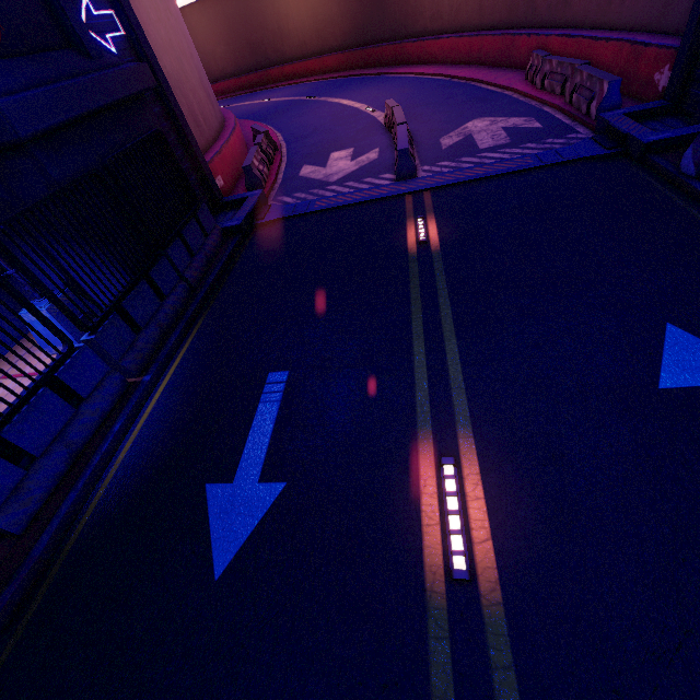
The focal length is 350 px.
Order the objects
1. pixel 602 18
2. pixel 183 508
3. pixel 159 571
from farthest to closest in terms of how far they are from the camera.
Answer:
pixel 602 18 > pixel 183 508 > pixel 159 571

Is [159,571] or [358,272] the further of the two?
[358,272]

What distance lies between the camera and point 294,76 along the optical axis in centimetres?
3425

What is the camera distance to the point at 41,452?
484cm

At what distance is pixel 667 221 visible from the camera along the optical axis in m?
6.18

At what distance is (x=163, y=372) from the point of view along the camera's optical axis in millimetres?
6484

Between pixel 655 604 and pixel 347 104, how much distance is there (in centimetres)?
2397

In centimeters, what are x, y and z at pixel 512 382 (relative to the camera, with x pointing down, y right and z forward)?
(43, 214, 461)

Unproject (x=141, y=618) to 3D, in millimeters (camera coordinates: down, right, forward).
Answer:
(2804, -2175, 3654)

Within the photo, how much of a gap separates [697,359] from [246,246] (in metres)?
9.33

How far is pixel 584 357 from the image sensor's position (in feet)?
15.2

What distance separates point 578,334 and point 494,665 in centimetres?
402

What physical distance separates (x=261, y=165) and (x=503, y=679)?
48.2 ft

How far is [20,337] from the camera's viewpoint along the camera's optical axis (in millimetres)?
8375

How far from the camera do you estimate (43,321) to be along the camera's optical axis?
506 cm

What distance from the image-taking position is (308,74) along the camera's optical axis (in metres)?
33.1

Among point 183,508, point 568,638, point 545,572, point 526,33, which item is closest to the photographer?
point 568,638

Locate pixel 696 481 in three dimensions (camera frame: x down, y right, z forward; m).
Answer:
(1.27, 3.32, 3.36)

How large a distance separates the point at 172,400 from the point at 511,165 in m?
9.71

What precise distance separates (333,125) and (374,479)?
1842cm

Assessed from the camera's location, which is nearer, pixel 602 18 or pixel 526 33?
pixel 602 18

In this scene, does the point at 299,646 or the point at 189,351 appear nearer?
the point at 299,646

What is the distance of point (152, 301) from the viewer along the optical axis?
22.6 ft
